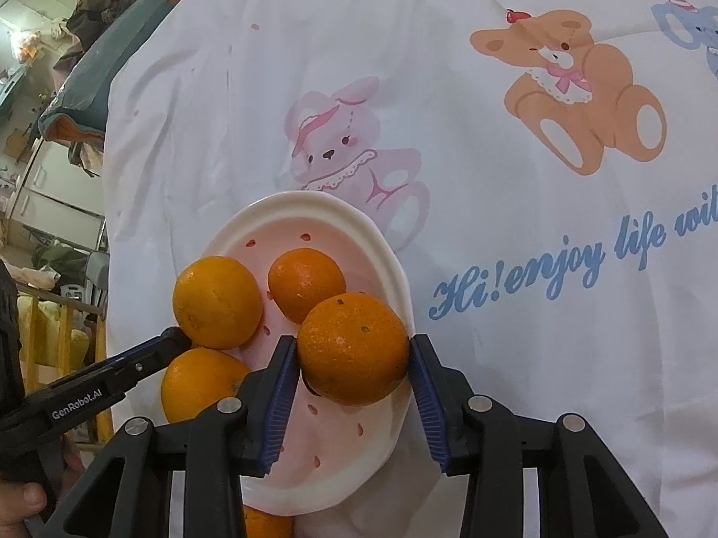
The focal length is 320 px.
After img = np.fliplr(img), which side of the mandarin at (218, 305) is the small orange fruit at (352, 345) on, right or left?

Left

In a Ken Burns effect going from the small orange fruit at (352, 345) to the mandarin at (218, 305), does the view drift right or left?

Left

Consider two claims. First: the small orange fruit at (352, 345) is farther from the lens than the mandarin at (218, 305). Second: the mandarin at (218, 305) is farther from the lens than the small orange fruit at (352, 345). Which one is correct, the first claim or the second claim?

The second claim

